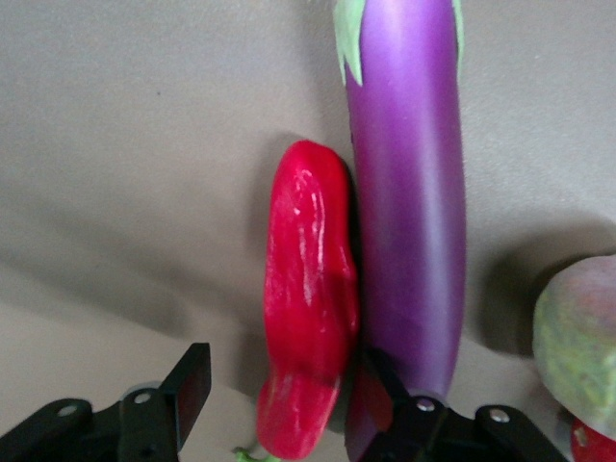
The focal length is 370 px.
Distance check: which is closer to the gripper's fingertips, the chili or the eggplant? the chili
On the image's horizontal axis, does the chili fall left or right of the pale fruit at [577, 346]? left
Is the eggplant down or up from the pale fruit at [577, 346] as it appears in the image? up
